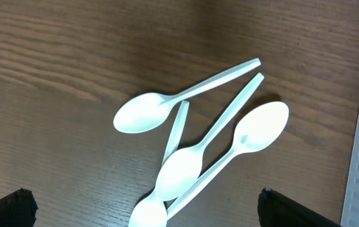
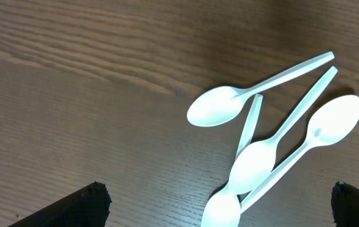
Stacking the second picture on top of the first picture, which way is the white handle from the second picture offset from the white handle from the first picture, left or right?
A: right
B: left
A
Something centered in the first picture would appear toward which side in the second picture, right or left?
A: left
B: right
B
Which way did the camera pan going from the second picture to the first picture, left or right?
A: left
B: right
B
